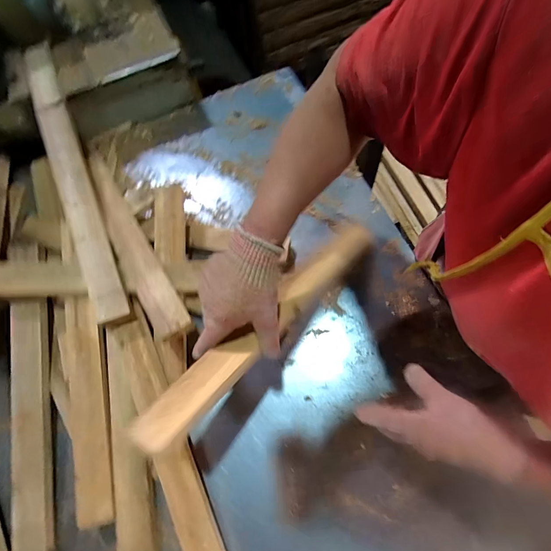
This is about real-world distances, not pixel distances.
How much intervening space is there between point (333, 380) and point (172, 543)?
0.36 meters

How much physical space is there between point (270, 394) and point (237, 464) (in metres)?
0.12

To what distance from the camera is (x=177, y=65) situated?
0.80 meters

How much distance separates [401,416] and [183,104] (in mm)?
879

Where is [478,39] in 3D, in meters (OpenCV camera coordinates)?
(0.120, -0.137, 0.186)

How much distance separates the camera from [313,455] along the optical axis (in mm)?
485

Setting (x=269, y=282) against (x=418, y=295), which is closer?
(x=269, y=282)

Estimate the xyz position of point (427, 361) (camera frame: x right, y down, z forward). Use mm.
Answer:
(268, 152, 513)

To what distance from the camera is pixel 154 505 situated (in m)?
0.49

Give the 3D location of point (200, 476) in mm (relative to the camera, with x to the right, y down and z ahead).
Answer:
(-116, 321, 480)

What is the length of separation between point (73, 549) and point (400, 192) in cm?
94.2

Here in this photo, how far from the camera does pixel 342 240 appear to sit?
559 mm

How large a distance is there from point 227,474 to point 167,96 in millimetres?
836

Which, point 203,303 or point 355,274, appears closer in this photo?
point 203,303

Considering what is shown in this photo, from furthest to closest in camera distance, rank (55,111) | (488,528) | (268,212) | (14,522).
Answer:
(55,111)
(14,522)
(488,528)
(268,212)

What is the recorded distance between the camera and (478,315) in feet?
0.81

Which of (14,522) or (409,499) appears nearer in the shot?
(409,499)

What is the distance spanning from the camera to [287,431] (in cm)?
50.5

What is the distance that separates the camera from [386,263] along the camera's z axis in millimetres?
594

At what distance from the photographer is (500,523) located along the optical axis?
1.312 ft

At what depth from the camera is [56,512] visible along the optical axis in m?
0.50

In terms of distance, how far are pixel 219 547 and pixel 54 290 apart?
1.575 ft

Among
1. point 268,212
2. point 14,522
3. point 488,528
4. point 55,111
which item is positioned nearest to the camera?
point 268,212
